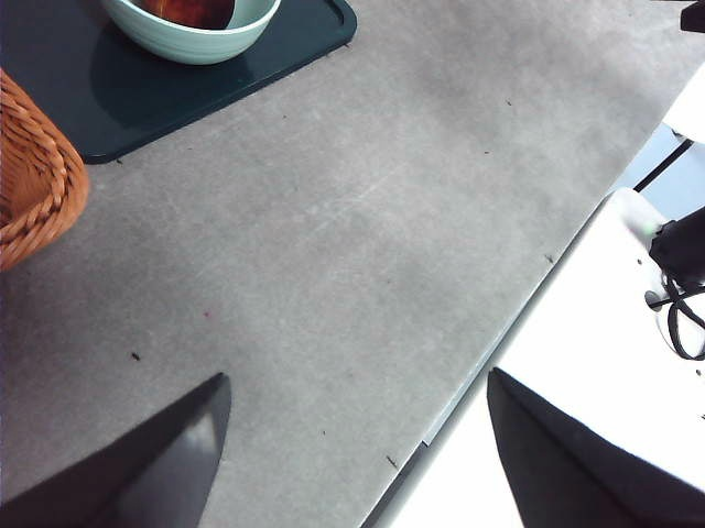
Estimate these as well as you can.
### Is the spot at (461, 485) further back in the scene than the spot at (329, 85)?
No

### Pick the farther one: the spot at (40, 299) or the spot at (347, 229). Tell me briefly.
the spot at (347, 229)

### If I'm looking through this camera, how far away is the spot at (166, 105) (mm)? Tell me briefly.
Roughly 331 mm.

### Find the depth of the spot at (183, 311). Report lengths in mm. Tell me briefly.
About 288 mm from the camera.

### Measure how far the spot at (183, 311) and the spot at (605, 140) are from each other. Report lengths in mm. Tell me briefly.
Straight line: 445 mm.

### Tell me how far it is between the spot at (347, 229) and the spot at (40, 299). Report lengths in mm. Tell me briefly.
Approximately 187 mm.

### Can you tell how far the spot at (605, 140) is from the camera (mm)? Tell me briefly.
514 mm or so.

